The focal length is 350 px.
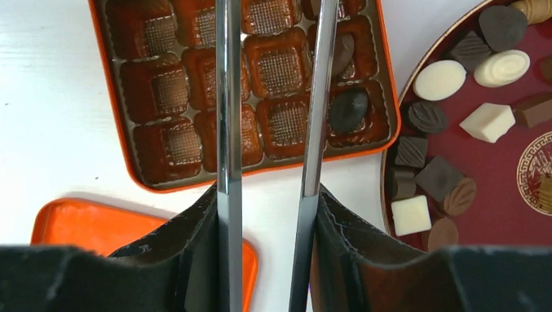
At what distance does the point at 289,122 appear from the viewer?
0.28 meters

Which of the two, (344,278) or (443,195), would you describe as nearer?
(344,278)

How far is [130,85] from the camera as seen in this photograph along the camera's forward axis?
24.2cm

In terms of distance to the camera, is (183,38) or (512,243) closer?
(183,38)

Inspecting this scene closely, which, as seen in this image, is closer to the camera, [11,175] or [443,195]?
[443,195]

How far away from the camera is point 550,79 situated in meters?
0.27

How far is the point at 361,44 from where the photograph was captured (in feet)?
0.79

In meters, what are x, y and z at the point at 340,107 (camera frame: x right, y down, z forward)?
(0.047, -0.036, 0.258)

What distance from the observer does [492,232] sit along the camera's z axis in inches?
11.31

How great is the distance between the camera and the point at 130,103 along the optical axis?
0.786 feet

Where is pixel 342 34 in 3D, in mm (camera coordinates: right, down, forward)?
(48, -87, 249)

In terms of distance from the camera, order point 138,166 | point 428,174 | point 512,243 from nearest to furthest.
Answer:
point 138,166 < point 428,174 < point 512,243

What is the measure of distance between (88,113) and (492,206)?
335mm

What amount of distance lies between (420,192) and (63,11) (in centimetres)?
31.9

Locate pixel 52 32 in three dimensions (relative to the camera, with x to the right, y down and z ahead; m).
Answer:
(-0.181, -0.100, 0.277)

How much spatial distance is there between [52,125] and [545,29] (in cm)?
39.7

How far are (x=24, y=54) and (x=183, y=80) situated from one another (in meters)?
0.13

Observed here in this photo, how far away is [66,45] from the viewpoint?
0.28 meters

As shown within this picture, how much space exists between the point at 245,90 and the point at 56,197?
0.18 meters

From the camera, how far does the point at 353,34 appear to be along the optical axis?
9.67 inches

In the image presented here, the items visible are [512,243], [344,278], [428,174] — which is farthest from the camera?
[512,243]

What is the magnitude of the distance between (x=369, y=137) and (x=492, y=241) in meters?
0.14

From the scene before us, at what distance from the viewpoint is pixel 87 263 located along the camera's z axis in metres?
0.04
